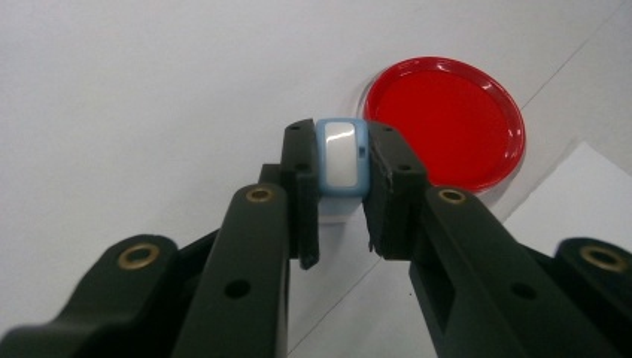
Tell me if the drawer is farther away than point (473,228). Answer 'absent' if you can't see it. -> absent
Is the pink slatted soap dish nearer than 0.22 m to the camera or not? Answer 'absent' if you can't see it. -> absent
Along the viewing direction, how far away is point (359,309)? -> ~0.129 m
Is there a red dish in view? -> Yes
